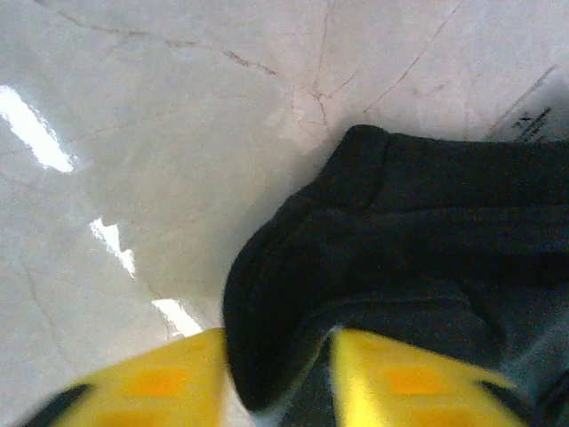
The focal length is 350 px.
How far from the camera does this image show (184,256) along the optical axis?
0.096m

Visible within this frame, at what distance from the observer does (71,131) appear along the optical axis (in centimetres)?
7.7

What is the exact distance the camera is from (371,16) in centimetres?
8.0

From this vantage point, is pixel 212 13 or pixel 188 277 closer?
pixel 212 13

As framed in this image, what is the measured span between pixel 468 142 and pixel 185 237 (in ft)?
0.268

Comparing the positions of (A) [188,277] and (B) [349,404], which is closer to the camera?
(B) [349,404]

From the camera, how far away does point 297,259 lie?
3.46 inches

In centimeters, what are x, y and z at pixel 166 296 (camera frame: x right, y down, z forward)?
(-3.2, 2.4, 10.0)

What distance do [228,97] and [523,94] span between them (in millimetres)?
83

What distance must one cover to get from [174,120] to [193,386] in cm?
5.6

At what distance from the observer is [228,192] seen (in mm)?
91

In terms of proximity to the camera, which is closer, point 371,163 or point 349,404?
point 349,404

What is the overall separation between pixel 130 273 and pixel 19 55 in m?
0.055

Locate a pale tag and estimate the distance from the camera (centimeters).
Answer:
(535, 121), 10.2 centimeters

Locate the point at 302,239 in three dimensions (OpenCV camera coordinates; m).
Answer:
(0.006, 0.006, 0.088)

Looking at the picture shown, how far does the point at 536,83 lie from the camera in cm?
9.7

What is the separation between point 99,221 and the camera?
0.284 feet

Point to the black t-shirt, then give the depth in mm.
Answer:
(428,231), 90 mm

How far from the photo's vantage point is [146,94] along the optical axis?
77 mm
